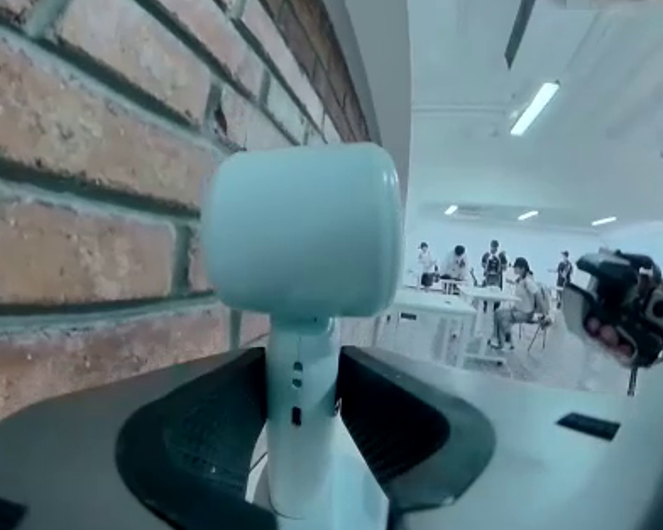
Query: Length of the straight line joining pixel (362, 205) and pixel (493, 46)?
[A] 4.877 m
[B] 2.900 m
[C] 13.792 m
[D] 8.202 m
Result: B
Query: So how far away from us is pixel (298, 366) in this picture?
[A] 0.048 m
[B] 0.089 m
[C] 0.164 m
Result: B
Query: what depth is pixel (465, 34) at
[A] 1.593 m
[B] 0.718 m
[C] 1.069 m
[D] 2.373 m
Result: A
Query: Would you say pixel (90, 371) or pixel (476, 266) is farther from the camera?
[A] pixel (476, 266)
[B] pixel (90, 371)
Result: A
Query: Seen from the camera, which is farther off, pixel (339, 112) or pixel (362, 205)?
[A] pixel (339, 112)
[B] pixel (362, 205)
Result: A
